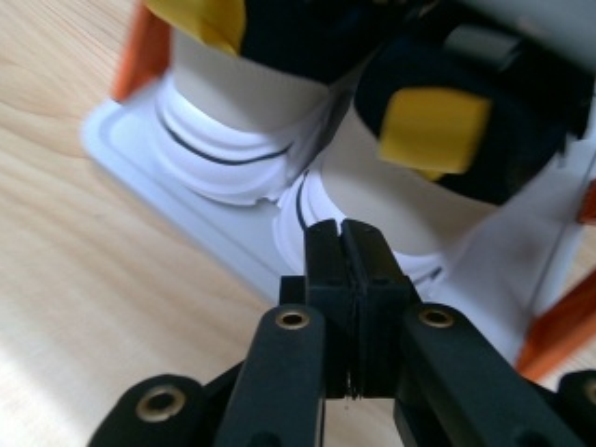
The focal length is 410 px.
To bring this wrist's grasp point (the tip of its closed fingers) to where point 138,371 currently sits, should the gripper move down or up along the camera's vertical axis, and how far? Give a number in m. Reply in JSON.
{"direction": "down", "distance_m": 0.055}

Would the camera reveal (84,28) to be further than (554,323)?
Yes

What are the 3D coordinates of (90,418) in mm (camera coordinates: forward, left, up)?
(160, 82, -77)

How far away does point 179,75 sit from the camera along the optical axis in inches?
6.65

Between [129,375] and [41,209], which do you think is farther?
[41,209]

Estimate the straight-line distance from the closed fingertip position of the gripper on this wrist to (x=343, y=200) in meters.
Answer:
0.057

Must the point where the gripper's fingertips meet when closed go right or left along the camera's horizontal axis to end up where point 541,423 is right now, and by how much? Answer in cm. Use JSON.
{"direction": "right", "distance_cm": 1.9}

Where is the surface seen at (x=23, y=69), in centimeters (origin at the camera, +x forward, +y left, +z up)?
(22.9, 15.5, 8.7)

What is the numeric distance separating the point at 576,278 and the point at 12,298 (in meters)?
0.279

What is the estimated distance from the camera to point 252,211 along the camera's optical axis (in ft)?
0.666

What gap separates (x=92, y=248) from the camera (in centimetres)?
19.0

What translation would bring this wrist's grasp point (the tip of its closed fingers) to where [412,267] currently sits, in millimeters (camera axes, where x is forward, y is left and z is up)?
(61, -39, -12)

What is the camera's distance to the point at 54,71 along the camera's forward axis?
0.231 m

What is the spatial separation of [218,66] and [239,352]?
119 mm

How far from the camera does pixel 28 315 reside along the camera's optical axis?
6.82 inches

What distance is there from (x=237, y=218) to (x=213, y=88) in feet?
0.212

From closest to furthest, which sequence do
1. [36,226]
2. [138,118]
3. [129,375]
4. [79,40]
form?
[129,375] → [36,226] → [138,118] → [79,40]

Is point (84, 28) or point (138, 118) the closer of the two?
point (138, 118)

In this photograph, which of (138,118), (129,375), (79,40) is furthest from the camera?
(79,40)

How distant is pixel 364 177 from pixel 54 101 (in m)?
0.179

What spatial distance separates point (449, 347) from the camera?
62mm

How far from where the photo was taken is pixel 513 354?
0.185 meters

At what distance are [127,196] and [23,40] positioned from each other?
0.413 ft

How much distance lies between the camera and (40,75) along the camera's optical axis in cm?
22.9

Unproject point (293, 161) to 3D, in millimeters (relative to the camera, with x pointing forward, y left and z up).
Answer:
(191, 2, 29)

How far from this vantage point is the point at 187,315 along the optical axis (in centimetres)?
18.2
